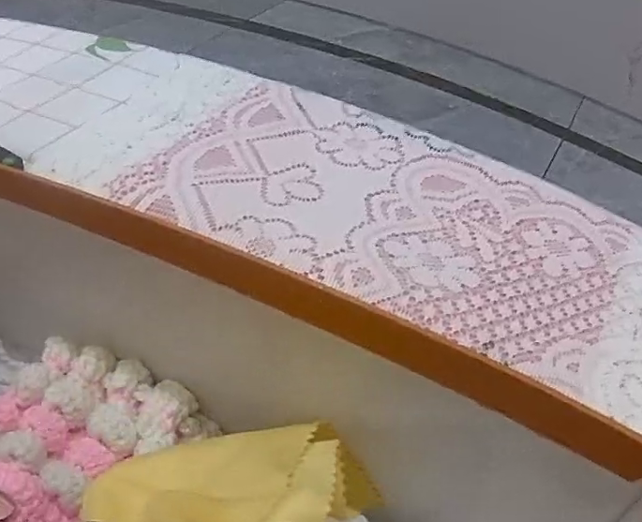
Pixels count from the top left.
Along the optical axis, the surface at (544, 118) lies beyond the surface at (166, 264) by 115.4 cm.
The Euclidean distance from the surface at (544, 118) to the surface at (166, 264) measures 129.8 cm.
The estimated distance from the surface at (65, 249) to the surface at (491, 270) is 24.3 cm.
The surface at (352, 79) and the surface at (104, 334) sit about 123.5 cm from each other.
